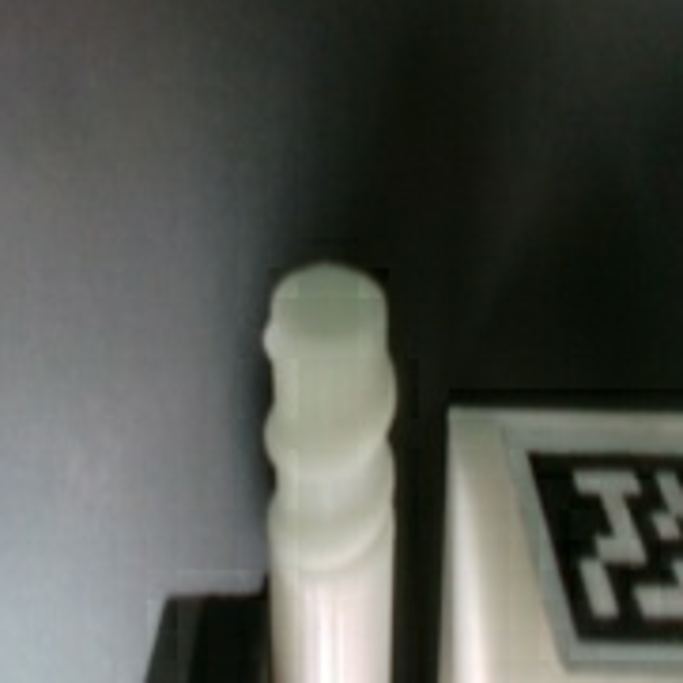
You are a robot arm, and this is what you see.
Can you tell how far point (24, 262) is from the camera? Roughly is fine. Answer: 9cm
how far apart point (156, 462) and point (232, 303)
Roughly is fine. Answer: 2cm
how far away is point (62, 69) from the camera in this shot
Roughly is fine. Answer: 8cm
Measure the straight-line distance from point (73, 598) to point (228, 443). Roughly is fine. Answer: 3cm
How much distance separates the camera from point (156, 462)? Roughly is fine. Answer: 10cm
